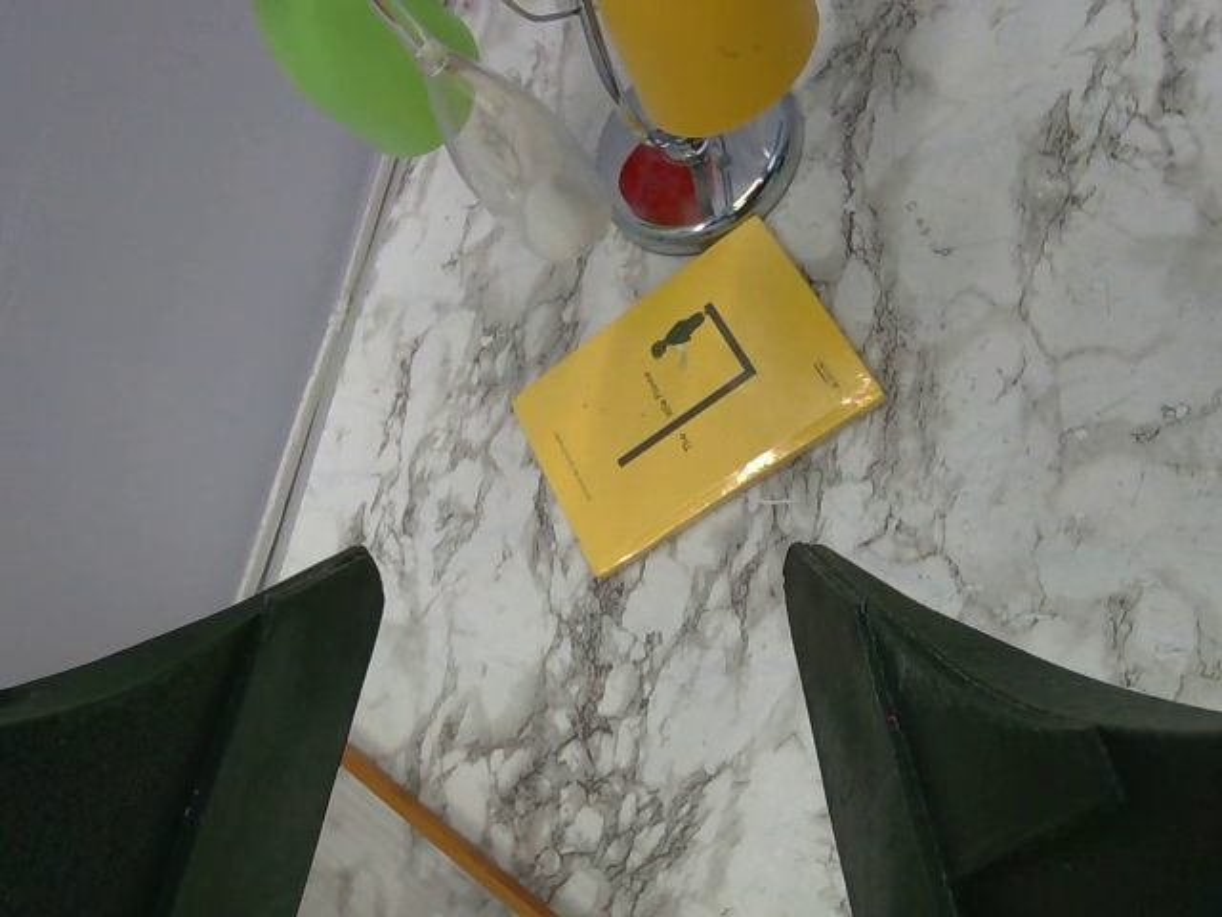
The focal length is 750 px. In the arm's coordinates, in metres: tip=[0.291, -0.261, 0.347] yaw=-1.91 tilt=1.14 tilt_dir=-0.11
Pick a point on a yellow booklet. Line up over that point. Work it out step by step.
Yellow booklet: pixel (728, 371)
Where the gripper would land: (850, 605)
Error right in the image ~ -0.064 m
Error up in the image ~ 0.147 m
Image right, in the arm's axes = (cos(yaw), sin(yaw)) = (cos(-1.91), sin(-1.91)) = (-0.333, -0.943)
Image up, in the arm's axes = (-sin(yaw), cos(yaw)) = (0.943, -0.333)
Move = error right * image right + error up * image up = -0.064 * (-0.333, -0.943) + 0.147 * (0.943, -0.333) = (0.160, 0.011) m
Goal = tip + move = (0.291, -0.261) + (0.160, 0.011) = (0.451, -0.250) m
Distance to move = sqrt(0.160**2 + 0.011**2) = 0.160 m
Lined up already (within 0.02 m)? 0.160 >= 0.02, so no
